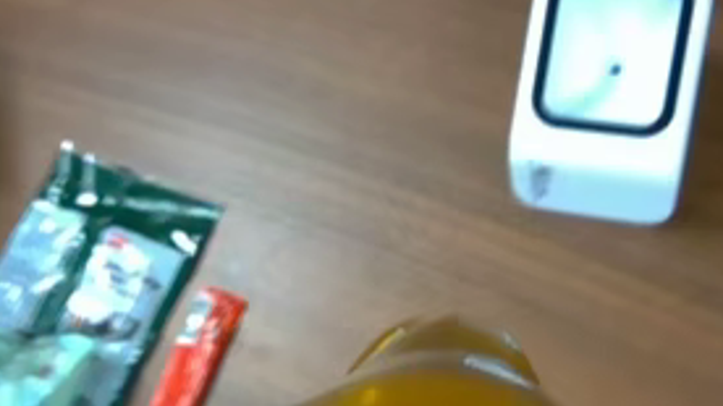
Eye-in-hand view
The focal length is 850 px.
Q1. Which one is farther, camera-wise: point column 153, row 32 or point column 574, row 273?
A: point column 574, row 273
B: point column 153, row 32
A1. B

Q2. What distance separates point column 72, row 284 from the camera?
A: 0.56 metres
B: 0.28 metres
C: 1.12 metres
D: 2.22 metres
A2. A

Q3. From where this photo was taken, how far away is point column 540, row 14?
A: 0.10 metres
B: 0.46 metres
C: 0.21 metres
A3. B

